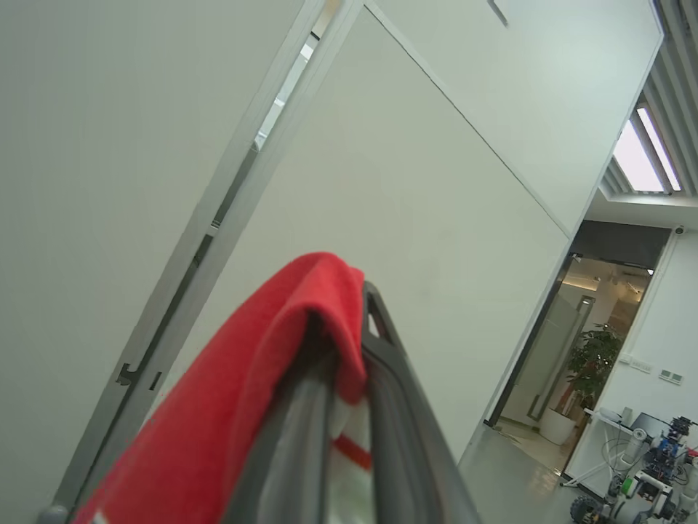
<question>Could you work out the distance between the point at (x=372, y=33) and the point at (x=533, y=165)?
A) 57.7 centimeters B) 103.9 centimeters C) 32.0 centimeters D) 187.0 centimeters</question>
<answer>A)</answer>
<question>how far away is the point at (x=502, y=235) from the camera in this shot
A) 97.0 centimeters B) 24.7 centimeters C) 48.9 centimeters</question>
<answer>A)</answer>
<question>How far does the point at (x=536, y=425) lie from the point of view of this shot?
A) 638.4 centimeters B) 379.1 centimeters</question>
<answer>B)</answer>
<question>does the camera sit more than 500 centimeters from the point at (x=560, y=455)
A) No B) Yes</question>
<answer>A)</answer>
